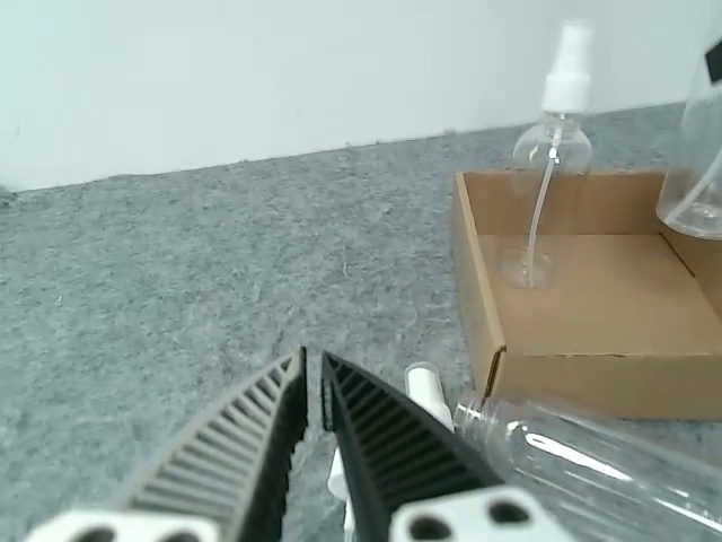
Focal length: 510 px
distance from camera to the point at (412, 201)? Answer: 0.353 meters.
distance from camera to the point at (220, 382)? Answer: 0.252 meters.
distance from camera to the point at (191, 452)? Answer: 0.093 meters.
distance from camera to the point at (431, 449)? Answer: 0.092 meters.
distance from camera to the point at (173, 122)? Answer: 0.400 meters.
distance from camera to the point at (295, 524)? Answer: 0.204 meters.
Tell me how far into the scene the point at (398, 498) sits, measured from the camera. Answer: 0.082 meters.
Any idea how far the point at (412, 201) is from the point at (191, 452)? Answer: 0.281 meters.
